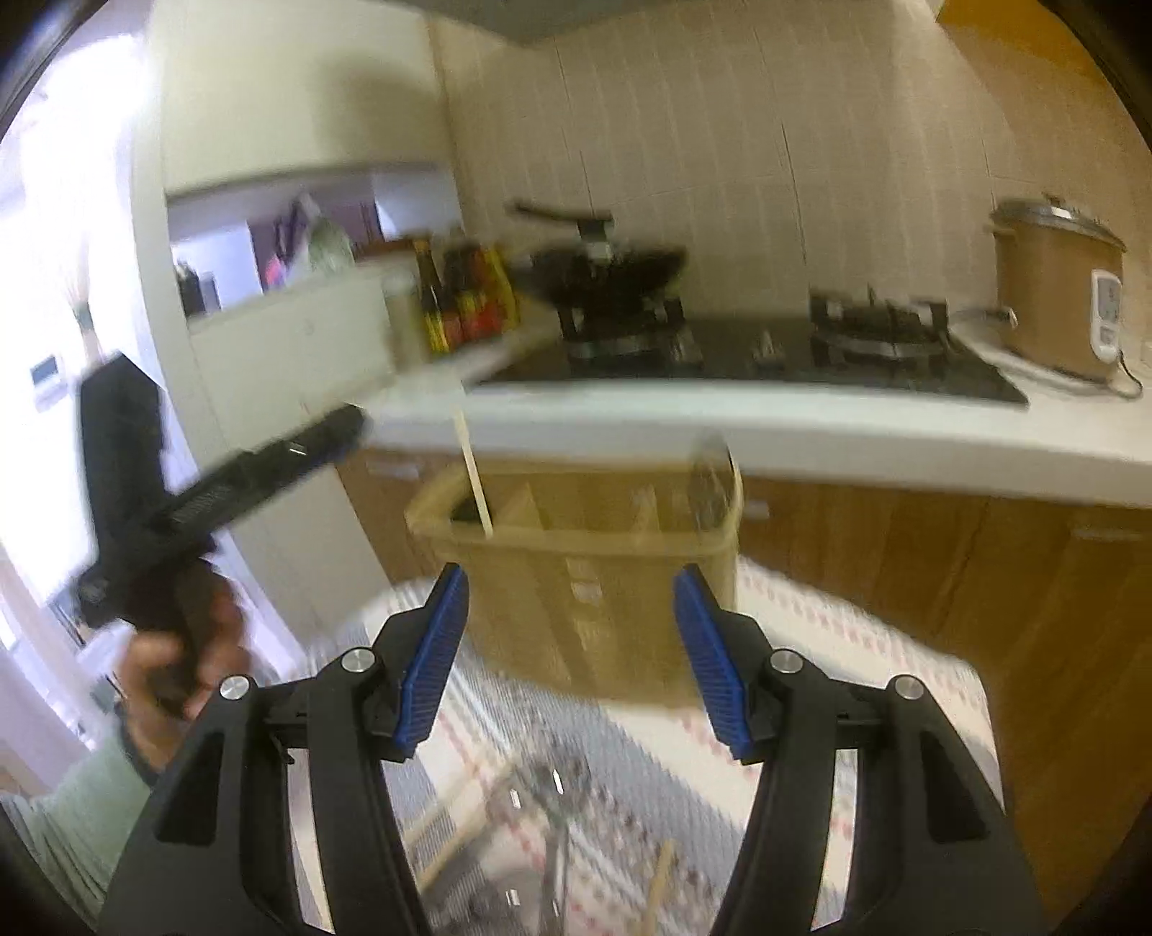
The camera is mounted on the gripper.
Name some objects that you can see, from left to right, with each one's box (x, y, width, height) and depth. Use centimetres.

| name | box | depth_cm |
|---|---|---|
| wooden chopstick | [402, 771, 75, 79] | 21.0 |
| dark glass bottle | [414, 240, 49, 114] | 86.4 |
| black gas stove | [482, 293, 545, 113] | 44.4 |

